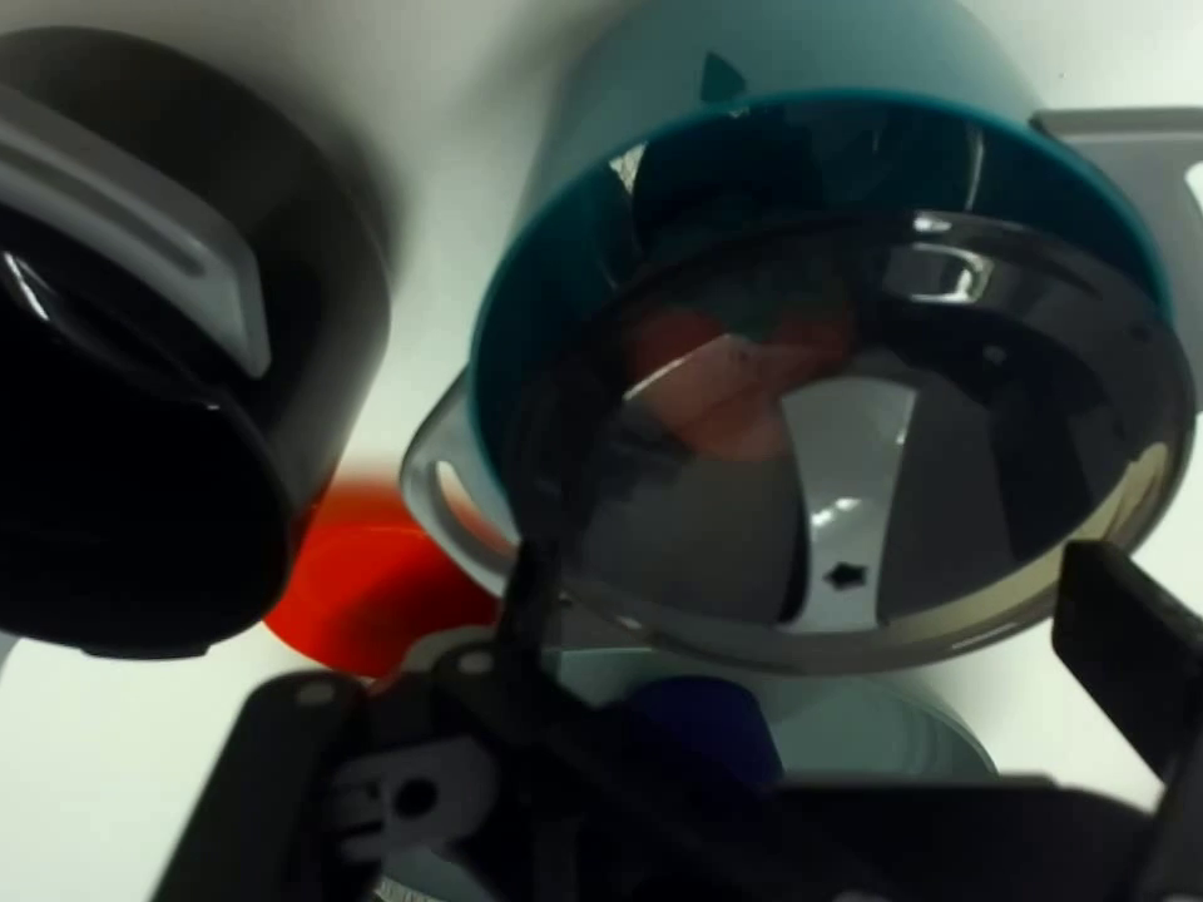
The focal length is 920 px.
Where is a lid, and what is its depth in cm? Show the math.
Position in the image: (869, 405)
Edge pixels: (514, 472), (1192, 417)
Apparent size = √((1192 − 514)² + (472 − 417)²) = 680 px
Physical size ≈ 10.7 cm
Depth = focal length × physical size / apparent size = 920 × 10.7 / 680 = 14.5 cm
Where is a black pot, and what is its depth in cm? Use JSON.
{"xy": [105, 279], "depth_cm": 13.9}
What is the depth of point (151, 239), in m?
0.14
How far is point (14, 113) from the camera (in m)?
0.13
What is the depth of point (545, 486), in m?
0.15
